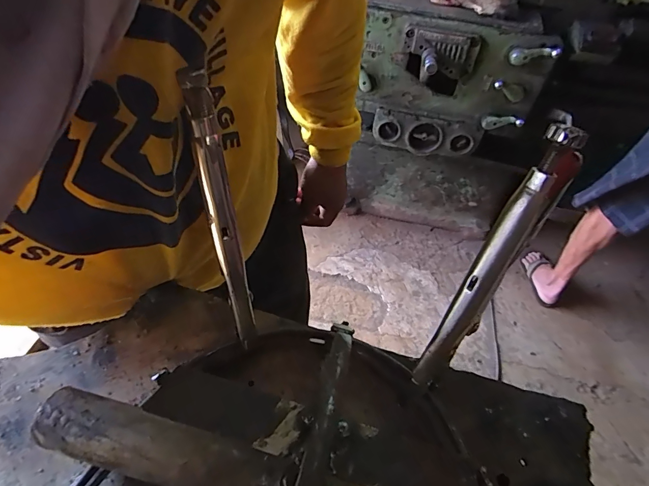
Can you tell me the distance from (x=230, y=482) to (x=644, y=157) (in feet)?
3.751

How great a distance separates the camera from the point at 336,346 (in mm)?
282

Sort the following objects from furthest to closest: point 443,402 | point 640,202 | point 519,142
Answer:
point 519,142 > point 640,202 > point 443,402

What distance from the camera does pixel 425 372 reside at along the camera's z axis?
0.763 feet

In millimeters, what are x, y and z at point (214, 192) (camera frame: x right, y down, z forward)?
(-58, -26, 201)

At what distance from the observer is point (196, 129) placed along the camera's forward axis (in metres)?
0.184

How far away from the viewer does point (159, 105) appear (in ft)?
0.593

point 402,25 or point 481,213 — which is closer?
point 402,25

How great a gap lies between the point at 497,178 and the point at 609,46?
1.633ft

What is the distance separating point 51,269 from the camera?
0.224 metres

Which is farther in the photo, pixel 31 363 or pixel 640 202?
pixel 640 202

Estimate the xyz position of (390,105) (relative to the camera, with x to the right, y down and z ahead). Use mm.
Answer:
(208, -434, 1198)

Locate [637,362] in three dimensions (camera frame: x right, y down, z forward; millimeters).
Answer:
(987, 377, 1201)

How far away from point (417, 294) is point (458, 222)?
38.7 cm

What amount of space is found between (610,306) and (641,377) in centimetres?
23.6

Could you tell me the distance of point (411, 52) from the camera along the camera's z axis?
1061 millimetres

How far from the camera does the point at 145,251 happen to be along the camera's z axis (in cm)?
25.3

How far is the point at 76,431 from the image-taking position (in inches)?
7.86

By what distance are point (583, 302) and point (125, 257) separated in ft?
5.028

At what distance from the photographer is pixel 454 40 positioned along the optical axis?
1019 mm

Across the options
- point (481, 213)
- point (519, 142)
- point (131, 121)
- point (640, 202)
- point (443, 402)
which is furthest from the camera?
point (481, 213)

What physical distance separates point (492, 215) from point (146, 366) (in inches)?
57.78

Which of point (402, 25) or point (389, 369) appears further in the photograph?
point (402, 25)
